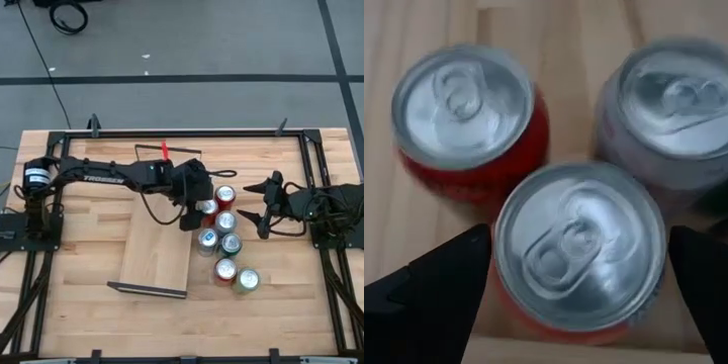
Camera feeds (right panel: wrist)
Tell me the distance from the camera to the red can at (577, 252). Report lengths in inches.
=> 4in
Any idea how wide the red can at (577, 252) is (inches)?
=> 2in
